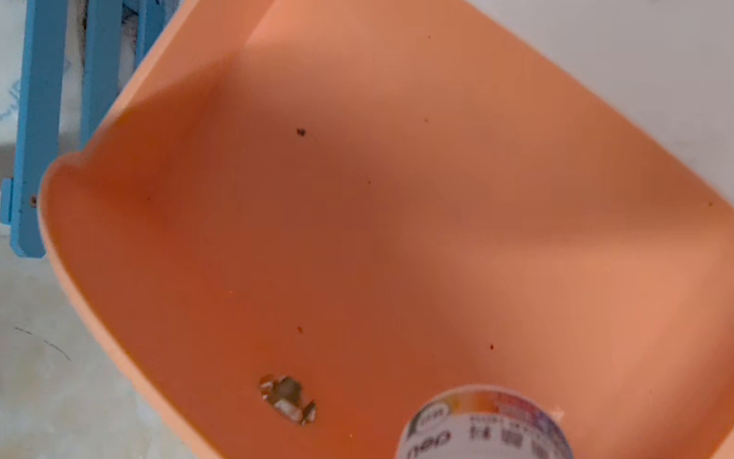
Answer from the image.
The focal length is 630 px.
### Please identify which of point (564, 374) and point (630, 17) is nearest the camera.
point (630, 17)

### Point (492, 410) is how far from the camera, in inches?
3.8 in

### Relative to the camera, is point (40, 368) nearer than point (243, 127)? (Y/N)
N

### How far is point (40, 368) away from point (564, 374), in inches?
15.3 in

